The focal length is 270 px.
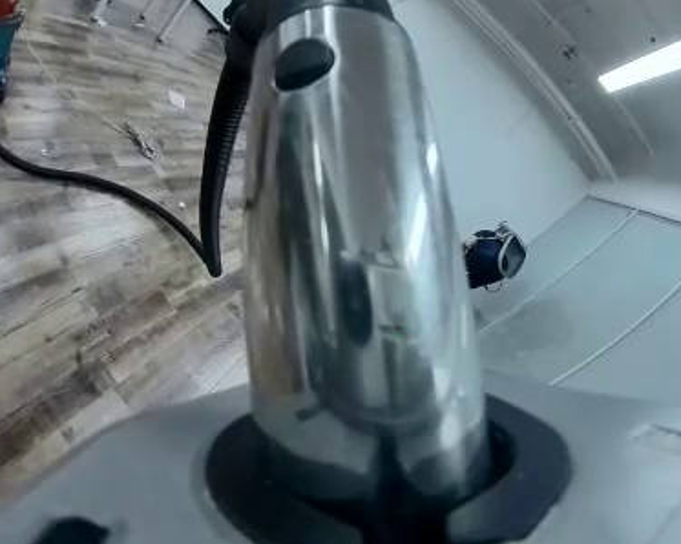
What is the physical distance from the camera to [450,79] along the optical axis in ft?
9.511

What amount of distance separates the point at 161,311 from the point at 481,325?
2948mm

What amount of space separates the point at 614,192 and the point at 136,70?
187.73 inches

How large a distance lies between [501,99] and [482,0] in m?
1.330

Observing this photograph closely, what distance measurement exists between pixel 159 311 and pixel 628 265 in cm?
306.1

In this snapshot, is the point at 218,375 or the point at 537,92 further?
the point at 537,92

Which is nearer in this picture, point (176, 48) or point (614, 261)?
point (614, 261)

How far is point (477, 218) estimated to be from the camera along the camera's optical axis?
3.453m

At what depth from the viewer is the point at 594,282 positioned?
185.9 cm

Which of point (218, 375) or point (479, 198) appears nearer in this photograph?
point (218, 375)

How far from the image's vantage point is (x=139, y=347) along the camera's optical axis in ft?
2.552

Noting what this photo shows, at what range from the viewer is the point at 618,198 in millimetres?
2135

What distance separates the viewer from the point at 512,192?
3189 mm

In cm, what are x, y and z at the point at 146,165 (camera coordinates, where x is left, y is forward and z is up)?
(95.5, 115.8, 48.4)

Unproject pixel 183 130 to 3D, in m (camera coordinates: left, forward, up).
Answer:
(1.015, 1.505, 0.854)

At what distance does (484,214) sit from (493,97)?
5.257ft

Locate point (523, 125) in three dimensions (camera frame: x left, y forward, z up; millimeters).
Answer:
(-2391, 2843, 1892)

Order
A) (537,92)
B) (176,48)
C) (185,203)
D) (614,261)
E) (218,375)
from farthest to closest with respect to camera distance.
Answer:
(537,92) → (176,48) → (614,261) → (185,203) → (218,375)

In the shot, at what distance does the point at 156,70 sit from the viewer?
1594 mm

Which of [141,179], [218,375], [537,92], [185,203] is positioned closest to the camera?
[218,375]

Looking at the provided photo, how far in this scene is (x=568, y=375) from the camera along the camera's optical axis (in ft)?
5.050

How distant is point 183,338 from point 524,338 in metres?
2.537

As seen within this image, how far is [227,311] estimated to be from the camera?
111.3 centimetres
